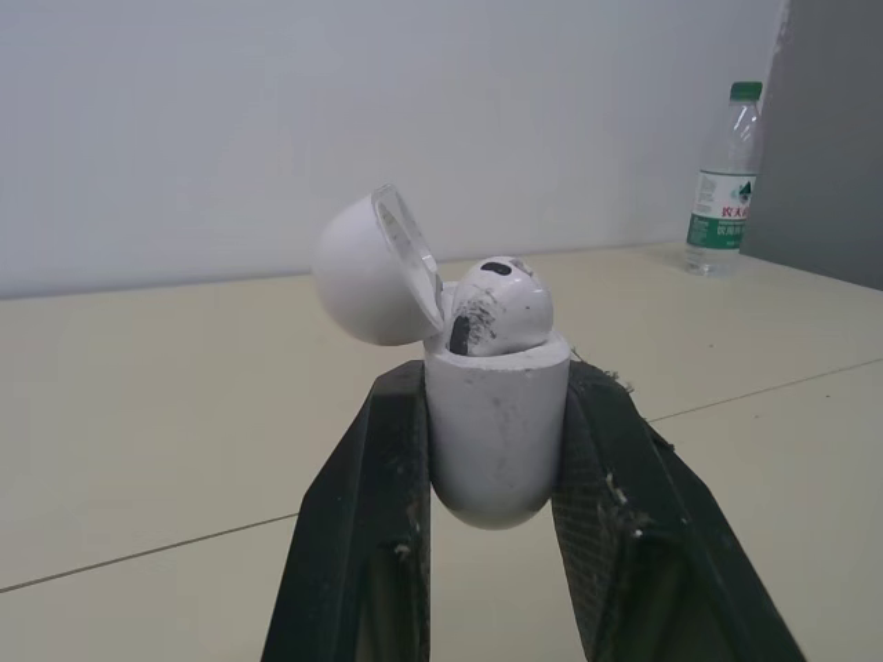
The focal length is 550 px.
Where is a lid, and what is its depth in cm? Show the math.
Location: (375, 272)
Edges: (343, 212), (409, 343)
Size in the image = √((409 - 343)² + (343 - 212)²) = 147 px
True size ≈ 1.9 cm
Distance from the camera = focal length · true size / size in the image = 550 · 1.9 / 147 = 7.1 cm
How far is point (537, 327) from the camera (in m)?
0.074
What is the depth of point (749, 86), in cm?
62.7
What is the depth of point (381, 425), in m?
0.071
